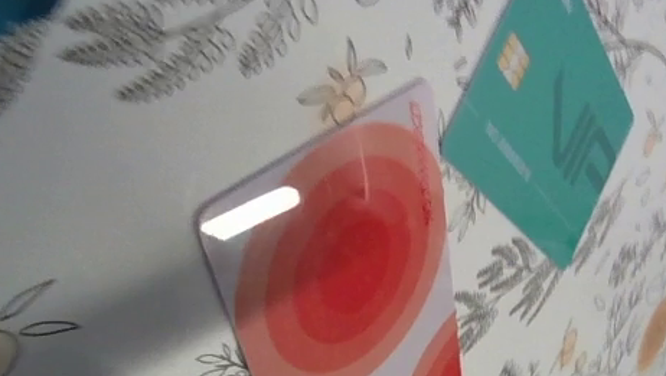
The estimated depth of the spot at pixel (180,156) from the camera is 3.4 inches.
A straight line from the spot at pixel (358,169) to the spot at pixel (35,324) would be 2.2 inches long.
Comparing the spot at pixel (598,211) with the spot at pixel (358,169), the nearer to the camera is the spot at pixel (358,169).
The distance between the lens and the spot at pixel (62,173) is 2.9 inches.
In terms of distance to the camera, between the spot at pixel (61,43) and the spot at pixel (542,366) the larger belongs to the spot at pixel (542,366).
Taking depth into account, the spot at pixel (61,43) and the spot at pixel (542,366) are 6.9 inches apart.
The range from the camera to the spot at pixel (35,324) is 3.0 inches.
